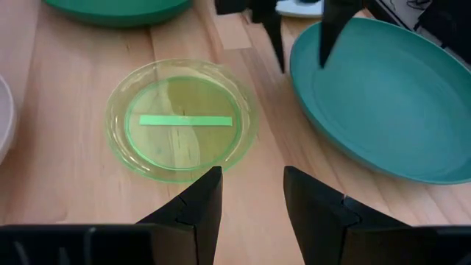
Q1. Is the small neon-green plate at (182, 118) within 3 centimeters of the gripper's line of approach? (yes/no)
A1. no

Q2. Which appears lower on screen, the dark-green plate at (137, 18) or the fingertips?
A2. the fingertips

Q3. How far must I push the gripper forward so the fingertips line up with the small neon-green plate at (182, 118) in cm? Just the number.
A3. 15.2

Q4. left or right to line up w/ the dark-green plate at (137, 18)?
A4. left

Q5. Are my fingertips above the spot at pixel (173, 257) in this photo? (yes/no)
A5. yes

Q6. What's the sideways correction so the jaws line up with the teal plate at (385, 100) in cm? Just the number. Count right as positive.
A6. 18.8

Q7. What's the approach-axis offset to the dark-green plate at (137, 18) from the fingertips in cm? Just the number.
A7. 22.7

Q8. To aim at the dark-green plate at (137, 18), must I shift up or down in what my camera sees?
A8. up

